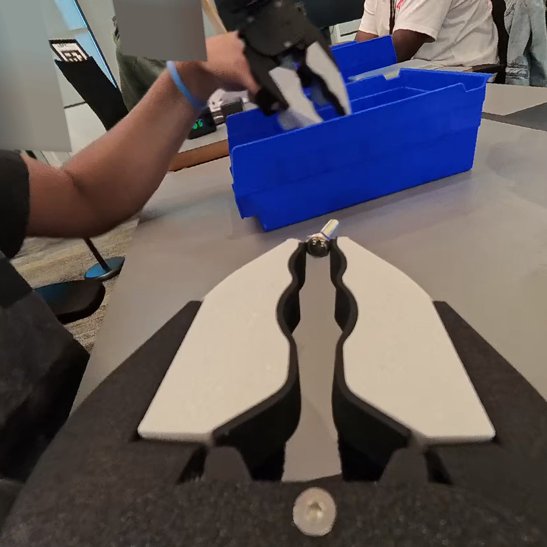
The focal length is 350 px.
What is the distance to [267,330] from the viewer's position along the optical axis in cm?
8.6

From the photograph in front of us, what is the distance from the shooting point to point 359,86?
0.514 metres

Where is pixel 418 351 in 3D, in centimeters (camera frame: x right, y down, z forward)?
(3.4, 1.8, 7.6)

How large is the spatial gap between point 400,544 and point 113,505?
4.2 centimetres

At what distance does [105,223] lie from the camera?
512 millimetres

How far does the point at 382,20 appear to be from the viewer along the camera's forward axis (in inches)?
49.90

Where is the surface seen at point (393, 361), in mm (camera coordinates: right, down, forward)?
(27, 19, 75)

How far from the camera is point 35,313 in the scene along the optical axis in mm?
306

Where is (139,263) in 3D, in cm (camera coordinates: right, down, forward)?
(-14.9, -1.2, 43.3)

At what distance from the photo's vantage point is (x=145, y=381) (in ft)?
0.252

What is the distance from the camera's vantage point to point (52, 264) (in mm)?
2551

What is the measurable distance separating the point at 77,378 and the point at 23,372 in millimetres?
81

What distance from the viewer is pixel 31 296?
31.5cm

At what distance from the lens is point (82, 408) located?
0.239 feet

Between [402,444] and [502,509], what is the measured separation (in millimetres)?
18
